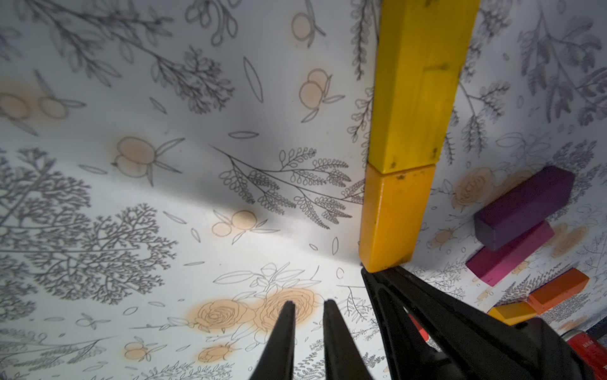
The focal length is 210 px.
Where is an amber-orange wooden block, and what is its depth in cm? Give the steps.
Position in the image: (394, 217)
Opposite edges: (362, 214), (421, 220)
Span in the image = √((421 − 362)² + (220 − 214)²) = 59 px
True span ≈ 3.2 cm
Distance = focal length × true span / span in the image = 210 × 3.2 / 59 = 11.4 cm
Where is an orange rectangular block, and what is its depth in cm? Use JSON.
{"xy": [558, 289], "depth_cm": 24.9}
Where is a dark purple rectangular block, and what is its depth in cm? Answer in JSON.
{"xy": [525, 203], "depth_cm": 13.8}
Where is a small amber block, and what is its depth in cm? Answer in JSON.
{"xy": [512, 313], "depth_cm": 24.4}
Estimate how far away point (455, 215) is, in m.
0.143
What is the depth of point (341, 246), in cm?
12.8
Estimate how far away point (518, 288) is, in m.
0.240
